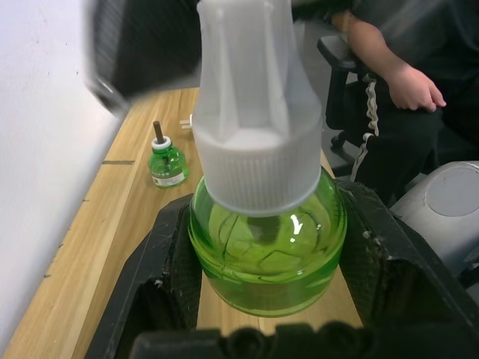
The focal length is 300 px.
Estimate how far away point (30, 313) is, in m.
0.23
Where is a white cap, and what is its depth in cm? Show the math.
Location: (254, 112)
Endpoints: (196, 108), (319, 108)
Apparent size = 319 - 196 = 123 px
Physical size: about 2.6 cm
Depth = focal length * physical size / apparent size = 300 * 2.6 / 123 = 6.3 cm
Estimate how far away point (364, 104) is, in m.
0.90
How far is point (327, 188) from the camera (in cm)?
7.5
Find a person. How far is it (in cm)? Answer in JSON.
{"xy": [404, 83], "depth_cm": 74.1}
